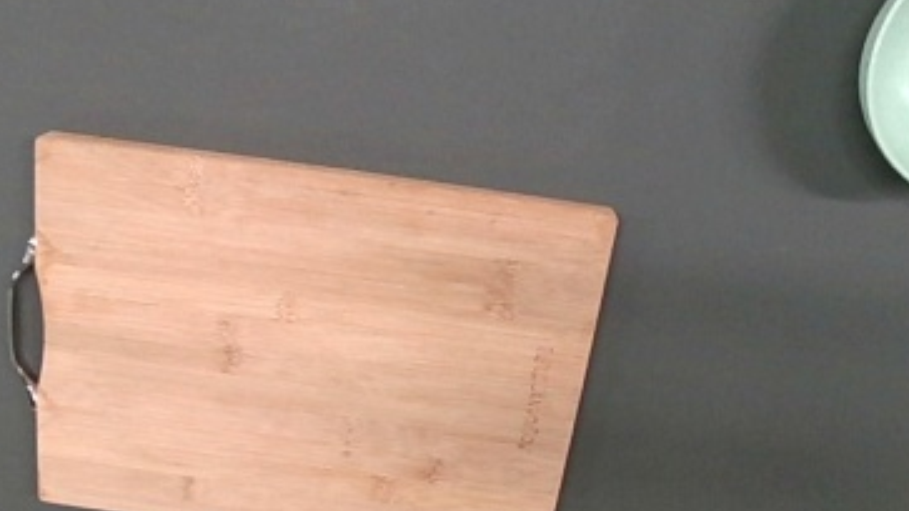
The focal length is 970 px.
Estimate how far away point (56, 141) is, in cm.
54.7
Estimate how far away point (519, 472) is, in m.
0.60
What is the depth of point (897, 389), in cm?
58.4
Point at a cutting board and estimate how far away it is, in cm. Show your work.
Position in the image: (311, 356)
Endpoints: (42, 317), (581, 390)
Size in the image = √((581 − 42)² + (390 − 317)²) = 544 px
Physical size ≈ 32.6 cm
Depth = focal length × physical size ÷ size in the image = 970 × 32.6 ÷ 544 = 58.1 cm
